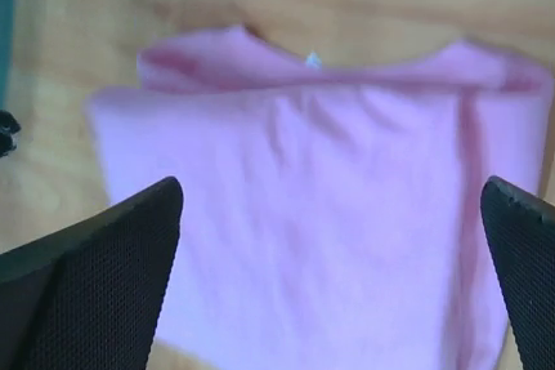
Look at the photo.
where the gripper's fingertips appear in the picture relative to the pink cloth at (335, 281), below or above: above
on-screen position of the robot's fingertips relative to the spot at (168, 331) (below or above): above
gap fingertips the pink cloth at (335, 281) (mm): 170
